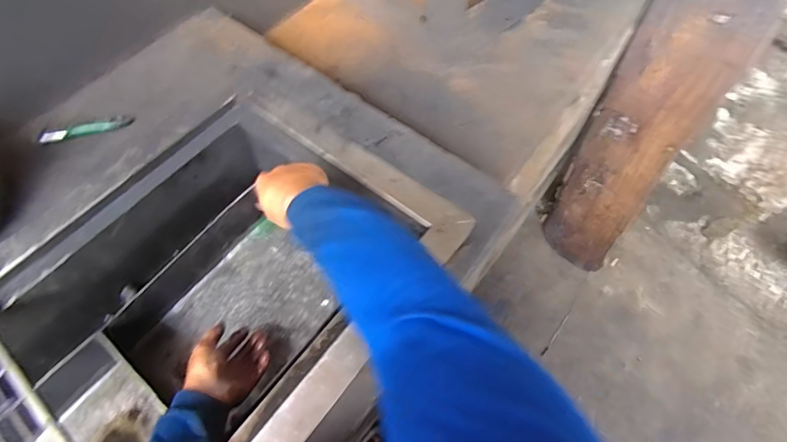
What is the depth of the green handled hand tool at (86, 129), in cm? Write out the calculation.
Edge pixels: (37, 139), (135, 119)
True span parallel to the image plane ≈ 17.3 cm
Span in pixels = sqrt((135 - 37)^2 + (139 - 119)^2) = 100 px
Focal length ≈ 440 px
Distance = focal length * true span / span in pixels = 440 * 17.3 / 100 = 76.1 cm
